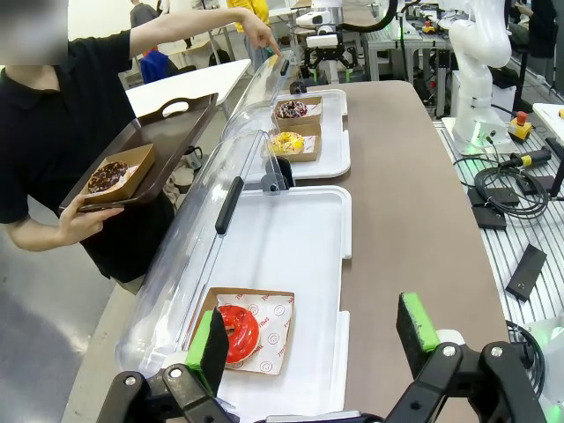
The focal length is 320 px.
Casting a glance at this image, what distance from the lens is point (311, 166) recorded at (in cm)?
71.3

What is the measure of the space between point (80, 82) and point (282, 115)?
1.800ft

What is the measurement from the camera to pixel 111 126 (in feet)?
2.010

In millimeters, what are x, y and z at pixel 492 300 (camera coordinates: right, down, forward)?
(356, 134, 430)

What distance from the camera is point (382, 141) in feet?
2.510

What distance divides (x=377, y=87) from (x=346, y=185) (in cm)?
55.3

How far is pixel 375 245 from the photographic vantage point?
1.775 feet

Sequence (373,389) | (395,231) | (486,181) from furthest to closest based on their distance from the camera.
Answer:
(486,181) > (395,231) > (373,389)

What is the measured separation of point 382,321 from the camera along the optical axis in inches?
17.31

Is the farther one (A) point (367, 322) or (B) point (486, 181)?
(B) point (486, 181)

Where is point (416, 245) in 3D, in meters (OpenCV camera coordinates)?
(0.251, 0.048, 0.531)

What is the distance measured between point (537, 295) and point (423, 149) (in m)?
0.467

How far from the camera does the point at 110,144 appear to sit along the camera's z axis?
1.995 feet

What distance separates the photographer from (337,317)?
448 millimetres

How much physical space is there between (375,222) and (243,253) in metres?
0.250

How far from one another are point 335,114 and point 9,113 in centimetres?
81.0

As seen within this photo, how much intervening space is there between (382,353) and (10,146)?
0.693 m

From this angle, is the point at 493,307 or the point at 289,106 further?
the point at 289,106

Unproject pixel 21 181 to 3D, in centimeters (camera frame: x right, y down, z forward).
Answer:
(-47.6, -7.0, 46.4)

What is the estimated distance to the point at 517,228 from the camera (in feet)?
2.313

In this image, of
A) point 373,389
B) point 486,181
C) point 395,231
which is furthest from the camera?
point 486,181

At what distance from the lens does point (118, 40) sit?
23.00 inches

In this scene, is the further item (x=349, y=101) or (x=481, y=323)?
(x=349, y=101)
